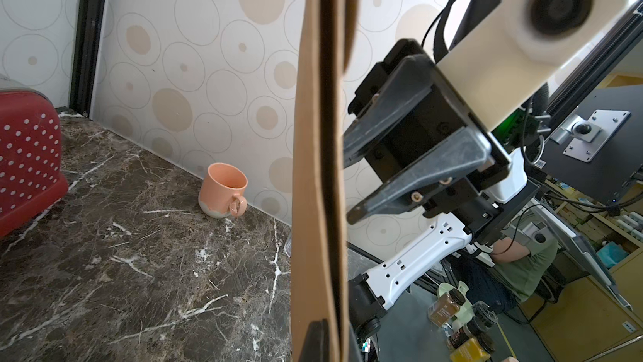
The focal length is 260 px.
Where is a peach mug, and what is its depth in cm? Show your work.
Pixel: (225, 191)
Edges: (199, 190), (245, 190)
Span in pixels = 245 - 199 = 46 px
Physical span ≈ 10.5 cm
Depth = focal length × physical span / span in pixels = 260 × 10.5 / 46 = 59.3 cm
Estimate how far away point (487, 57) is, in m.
0.136
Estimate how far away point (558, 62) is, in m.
0.102
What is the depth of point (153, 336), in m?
0.373
